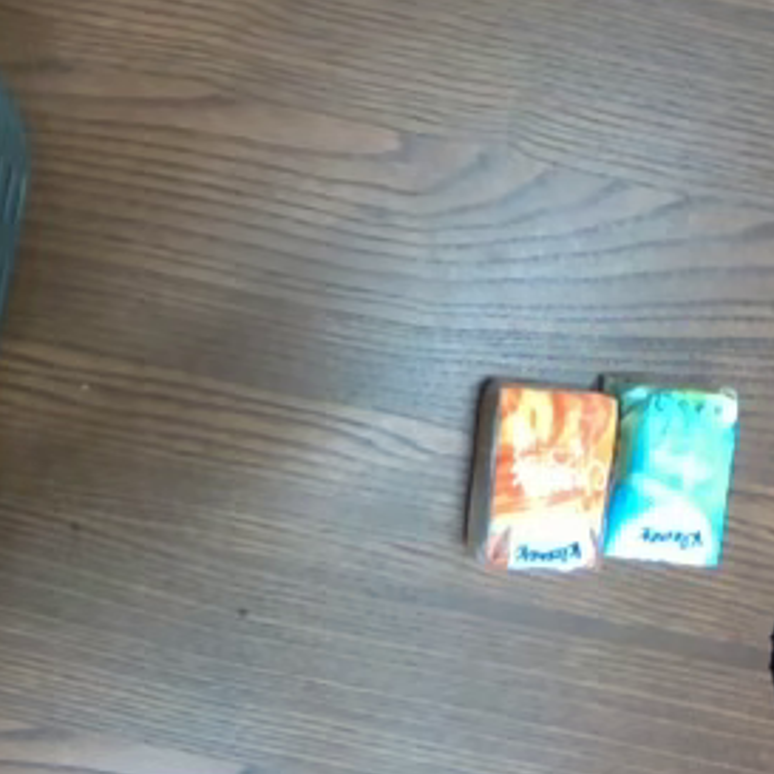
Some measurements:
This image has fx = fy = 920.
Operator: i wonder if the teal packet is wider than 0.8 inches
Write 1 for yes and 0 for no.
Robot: 1
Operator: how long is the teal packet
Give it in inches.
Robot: 2.8 inches.
